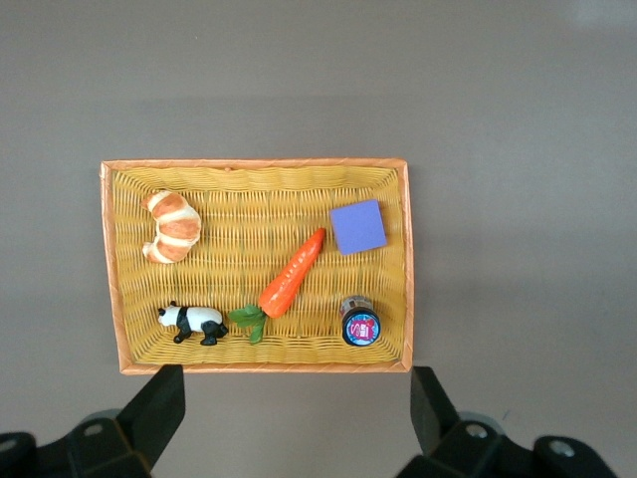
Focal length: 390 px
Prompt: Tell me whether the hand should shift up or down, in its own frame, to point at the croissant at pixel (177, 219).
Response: up

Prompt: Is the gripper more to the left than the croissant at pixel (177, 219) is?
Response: No

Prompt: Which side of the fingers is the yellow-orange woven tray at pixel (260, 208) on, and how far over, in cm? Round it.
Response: left by 8

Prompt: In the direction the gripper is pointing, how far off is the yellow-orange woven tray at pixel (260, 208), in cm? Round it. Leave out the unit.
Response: 40

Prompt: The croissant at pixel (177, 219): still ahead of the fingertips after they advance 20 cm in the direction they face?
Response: Yes

